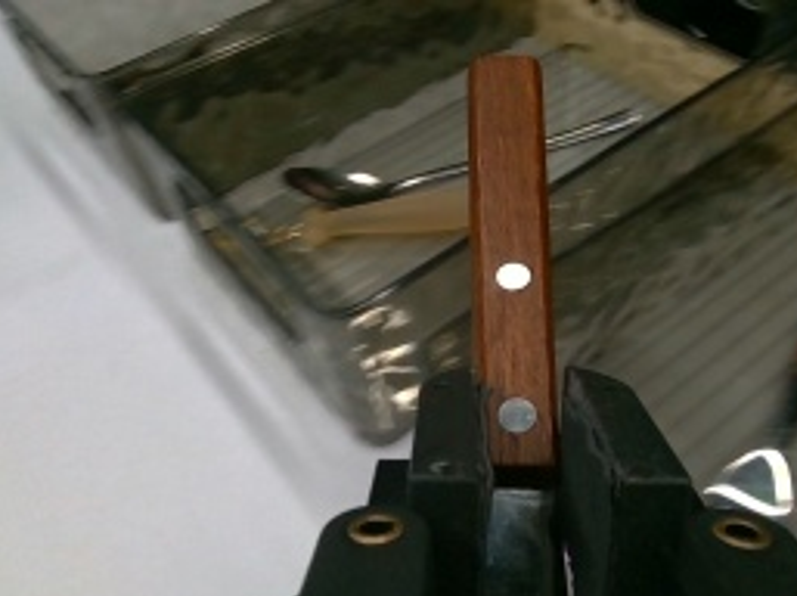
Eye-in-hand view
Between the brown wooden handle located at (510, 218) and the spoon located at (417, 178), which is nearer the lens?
the brown wooden handle

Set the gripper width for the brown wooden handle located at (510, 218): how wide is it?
12 millimeters

